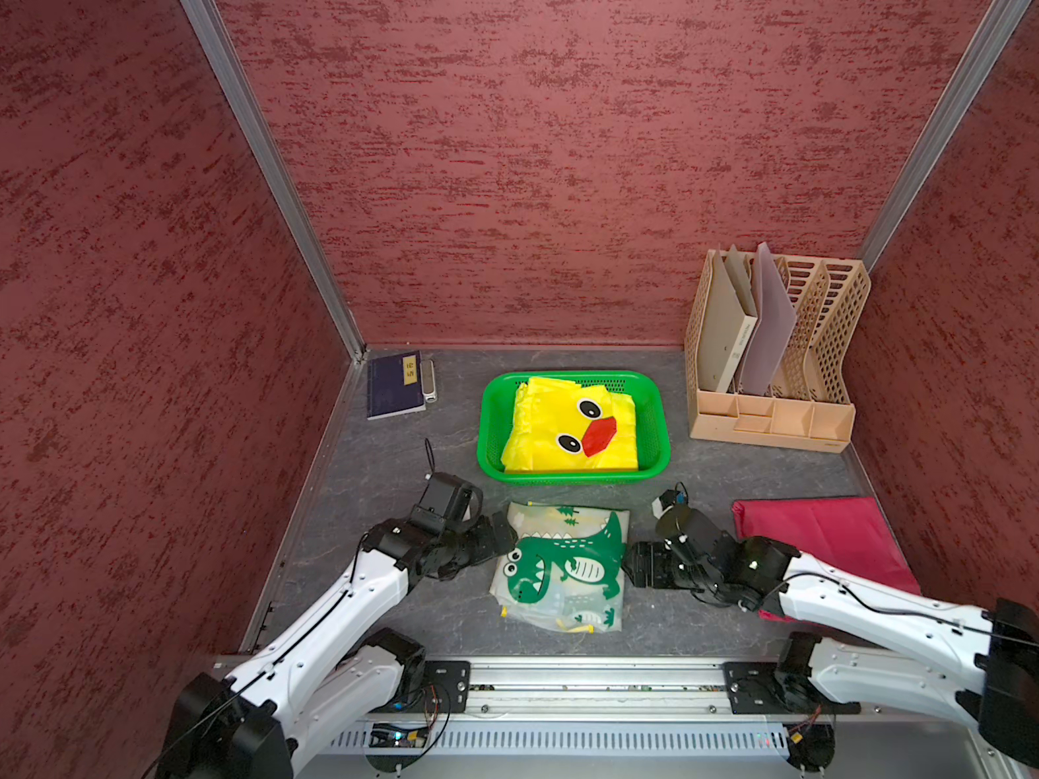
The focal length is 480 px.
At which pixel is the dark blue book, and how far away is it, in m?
(395, 384), 1.143 m
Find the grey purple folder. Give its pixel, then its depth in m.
(776, 318), 0.952 m
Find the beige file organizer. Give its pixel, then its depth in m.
(769, 346), 1.020 m
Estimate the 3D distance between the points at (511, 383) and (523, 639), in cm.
50.2
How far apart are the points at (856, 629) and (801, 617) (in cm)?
5.5
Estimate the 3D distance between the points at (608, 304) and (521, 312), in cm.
21.5
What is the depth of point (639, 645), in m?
0.799
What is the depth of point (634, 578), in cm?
71.8
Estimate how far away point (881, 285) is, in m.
1.018
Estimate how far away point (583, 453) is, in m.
0.992
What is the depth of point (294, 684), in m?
0.427
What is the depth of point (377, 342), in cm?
126.1
